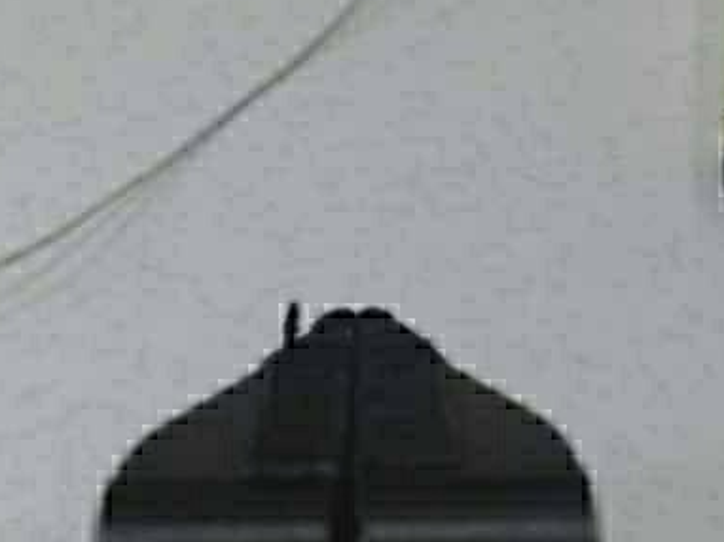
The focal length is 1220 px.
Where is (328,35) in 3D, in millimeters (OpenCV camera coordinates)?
(-16, -115, 591)

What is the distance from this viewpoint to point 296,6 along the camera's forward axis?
1.986 feet

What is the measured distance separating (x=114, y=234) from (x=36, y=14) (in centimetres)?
15.9

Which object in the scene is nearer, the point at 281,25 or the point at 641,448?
the point at 641,448

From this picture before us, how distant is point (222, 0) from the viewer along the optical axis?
61.4cm

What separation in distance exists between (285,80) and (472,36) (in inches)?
3.60

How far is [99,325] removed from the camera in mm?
507

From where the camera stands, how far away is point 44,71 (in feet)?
1.971

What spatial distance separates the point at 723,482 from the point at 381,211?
0.599 feet

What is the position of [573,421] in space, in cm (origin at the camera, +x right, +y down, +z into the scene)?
(7.9, 5.6, 45.2)

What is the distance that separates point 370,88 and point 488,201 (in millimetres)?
89

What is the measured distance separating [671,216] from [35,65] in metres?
0.317

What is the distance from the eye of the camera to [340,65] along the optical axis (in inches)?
22.74

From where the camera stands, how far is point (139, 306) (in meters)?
0.510

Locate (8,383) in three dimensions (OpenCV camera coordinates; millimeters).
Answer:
(-142, 46, 495)

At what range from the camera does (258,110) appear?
22.33 inches

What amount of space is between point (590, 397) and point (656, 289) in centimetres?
5.6

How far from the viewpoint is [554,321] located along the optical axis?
1.569 ft

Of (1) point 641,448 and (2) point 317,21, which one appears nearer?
(1) point 641,448

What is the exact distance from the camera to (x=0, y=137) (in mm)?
578
